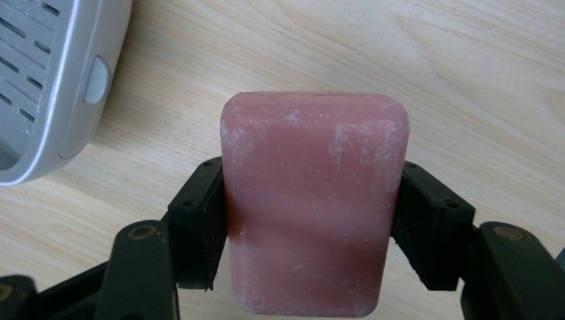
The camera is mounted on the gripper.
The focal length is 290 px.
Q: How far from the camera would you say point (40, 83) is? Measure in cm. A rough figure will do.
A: 13 cm.
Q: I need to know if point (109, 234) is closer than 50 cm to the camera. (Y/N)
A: Y.
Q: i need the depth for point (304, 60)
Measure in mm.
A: 151 mm.
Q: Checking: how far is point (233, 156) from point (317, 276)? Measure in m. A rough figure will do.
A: 0.05 m.
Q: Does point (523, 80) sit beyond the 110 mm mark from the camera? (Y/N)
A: Y.
